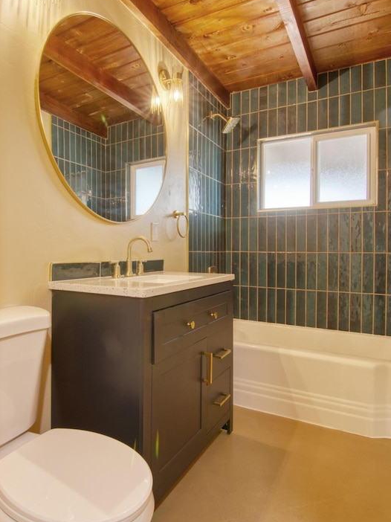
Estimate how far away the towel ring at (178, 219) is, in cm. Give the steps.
Edge pixels: (176, 210), (185, 238)
True size ~ 19.9 cm
Size in the image = sqrt((185 - 176)**2 + (238 - 210)**2) = 29 px
Focal length ~ 350 px
Distance = focal length * true size / size in the image = 350 * 19.9 / 29 = 240.2 cm
